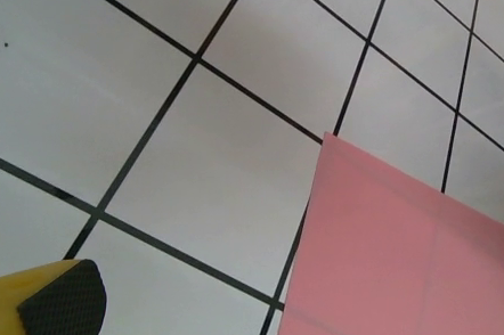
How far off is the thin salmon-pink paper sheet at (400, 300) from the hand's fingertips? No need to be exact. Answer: 21 cm
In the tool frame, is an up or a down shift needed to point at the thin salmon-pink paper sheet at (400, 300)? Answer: down
